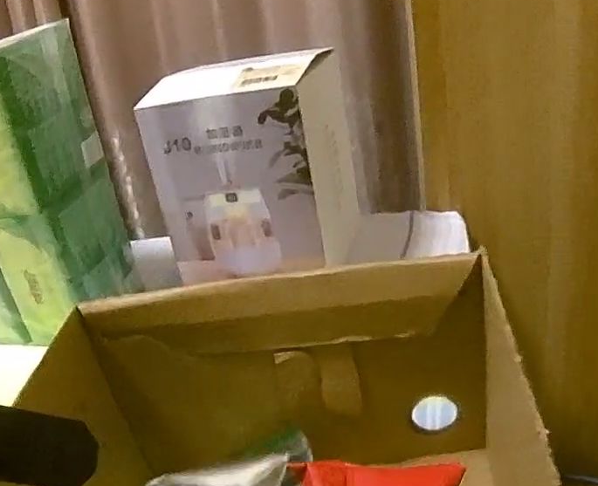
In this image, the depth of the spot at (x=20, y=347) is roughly 0.567 meters.
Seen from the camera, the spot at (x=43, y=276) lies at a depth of 0.516 meters.
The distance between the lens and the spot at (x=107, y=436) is 0.335 meters.
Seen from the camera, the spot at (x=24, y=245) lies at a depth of 0.504 meters.
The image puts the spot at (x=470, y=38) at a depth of 0.570 meters.
